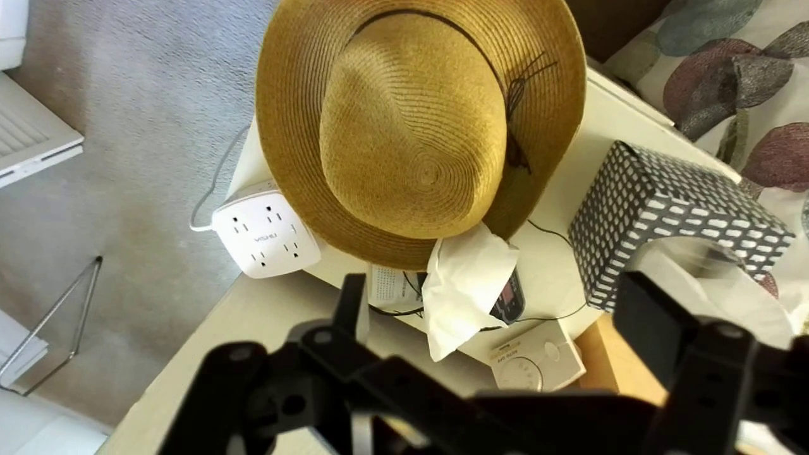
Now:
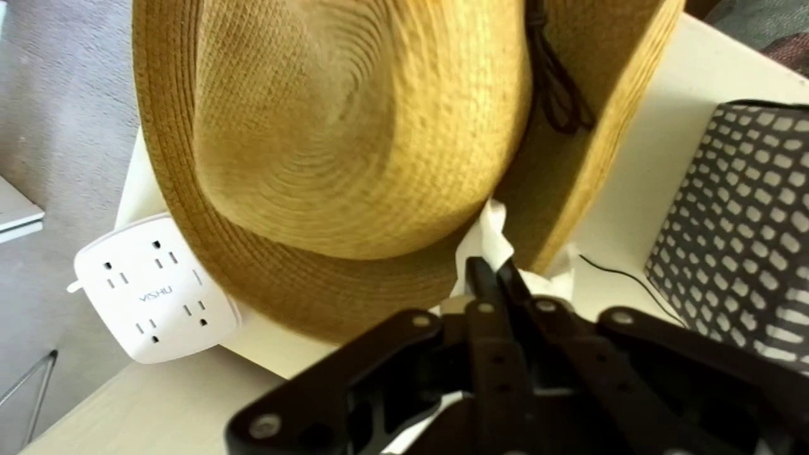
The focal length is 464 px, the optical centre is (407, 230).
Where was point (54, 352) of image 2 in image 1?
[99, 258]
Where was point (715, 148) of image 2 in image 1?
[607, 169]
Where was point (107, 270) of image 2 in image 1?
[234, 222]
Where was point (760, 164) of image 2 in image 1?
[618, 189]
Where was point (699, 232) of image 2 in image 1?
[592, 218]
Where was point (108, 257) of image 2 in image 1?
[235, 214]
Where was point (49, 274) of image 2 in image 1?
[91, 191]
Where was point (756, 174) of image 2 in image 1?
[616, 194]
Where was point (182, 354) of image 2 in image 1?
[279, 273]
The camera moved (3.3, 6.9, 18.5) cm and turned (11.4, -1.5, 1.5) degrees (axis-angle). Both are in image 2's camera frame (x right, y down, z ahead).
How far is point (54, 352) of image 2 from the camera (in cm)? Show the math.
Match in image 1: (99, 258)
Lens distortion: small
With the camera's turn undone = (99, 258) rotated by (-11.4, 1.5, -1.5) degrees = (108, 360)
Shift in x = 108 − 54 = 54 px
Pixels from centre = 108 − 407 = -299 px
Depth = (focal length × move right − pixels from centre × move ahead) / shift = (464 × 3.3 − (-299) × 18.5) / 54 = (1531.2 − (-5531.5)) / 54 = 7062.7 / 54 = 130.8 cm
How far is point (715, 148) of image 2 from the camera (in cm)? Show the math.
Match in image 1: (607, 169)
Lens distortion: small
With the camera's turn undone = (607, 169) rotated by (-11.4, 1.5, -1.5) degrees = (620, 256)
Shift in y = 256 − 148 = 108 px
Pixels from centre = 256 − 230 = 26 px
Depth = (focal length × move down − pixels from centre × move ahead) / shift = (464 × 6.9 − 26 × 18.5) / 108 = (3201.6 − 481) / 108 = 2720.6 / 108 = 25.2 cm
